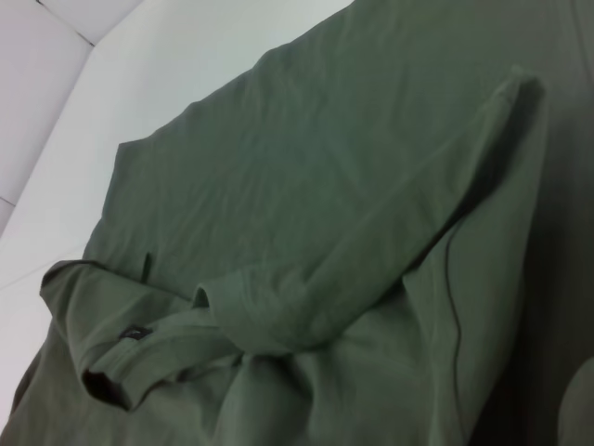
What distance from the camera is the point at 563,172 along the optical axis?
10.39 inches

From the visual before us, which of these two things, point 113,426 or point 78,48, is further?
point 78,48

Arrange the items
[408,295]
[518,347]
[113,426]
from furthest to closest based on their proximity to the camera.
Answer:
[113,426]
[408,295]
[518,347]

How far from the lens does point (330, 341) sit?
30.3 cm

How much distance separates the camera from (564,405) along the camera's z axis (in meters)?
0.213

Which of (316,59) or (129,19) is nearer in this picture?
(316,59)

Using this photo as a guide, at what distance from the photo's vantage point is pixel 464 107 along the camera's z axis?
333 millimetres

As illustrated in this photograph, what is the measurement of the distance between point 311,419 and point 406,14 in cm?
30.6

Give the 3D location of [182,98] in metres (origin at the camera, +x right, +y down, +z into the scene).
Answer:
(-0.142, -0.151, 0.670)

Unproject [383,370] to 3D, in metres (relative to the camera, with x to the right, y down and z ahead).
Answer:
(0.039, 0.069, 0.269)

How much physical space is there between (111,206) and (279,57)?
0.830ft

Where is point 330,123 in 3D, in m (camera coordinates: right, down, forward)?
(0.021, -0.077, 0.422)

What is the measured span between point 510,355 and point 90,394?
30.8cm

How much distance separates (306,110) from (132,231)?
226 mm

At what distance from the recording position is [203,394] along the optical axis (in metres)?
0.340

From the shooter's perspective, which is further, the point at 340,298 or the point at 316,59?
the point at 316,59

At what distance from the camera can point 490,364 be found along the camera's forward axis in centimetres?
23.3

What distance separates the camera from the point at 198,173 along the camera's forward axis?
1.748ft

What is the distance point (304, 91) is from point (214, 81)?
18.9 centimetres

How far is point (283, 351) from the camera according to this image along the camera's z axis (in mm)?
318

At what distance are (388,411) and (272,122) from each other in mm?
295

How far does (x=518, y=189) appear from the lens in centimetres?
26.2

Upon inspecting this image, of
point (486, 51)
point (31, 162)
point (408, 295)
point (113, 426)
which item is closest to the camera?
point (408, 295)
